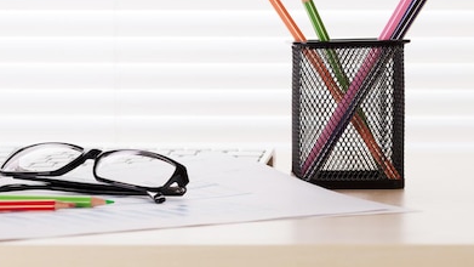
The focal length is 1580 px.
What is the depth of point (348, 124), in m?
1.09
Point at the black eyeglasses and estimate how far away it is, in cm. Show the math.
Pixel: (106, 171)
Opposite edges: (1, 166), (188, 176)
Span in the image = √((188 − 1)² + (176 − 166)²) = 187 px
True span ≈ 13.0 cm
Depth = focal length × true span / span in the image = 1580 × 13.0 / 187 = 109.8 cm
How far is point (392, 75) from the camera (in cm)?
109.3
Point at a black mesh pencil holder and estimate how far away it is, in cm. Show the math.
Pixel: (348, 113)
Opposite edges: (346, 40), (352, 187)
Span in the image = √((352 − 346)² + (187 − 40)²) = 147 px
True span ≈ 10.1 cm
Depth = focal length × true span / span in the image = 1580 × 10.1 / 147 = 108.6 cm
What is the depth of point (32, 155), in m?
1.11
